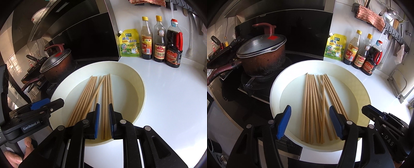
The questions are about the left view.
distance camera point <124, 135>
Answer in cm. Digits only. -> 6.1
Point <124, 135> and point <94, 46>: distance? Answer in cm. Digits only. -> 51.9
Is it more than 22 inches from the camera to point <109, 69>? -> No
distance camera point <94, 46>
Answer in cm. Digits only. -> 46.6
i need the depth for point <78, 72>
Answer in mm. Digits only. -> 317
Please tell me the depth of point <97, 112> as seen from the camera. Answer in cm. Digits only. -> 9.6
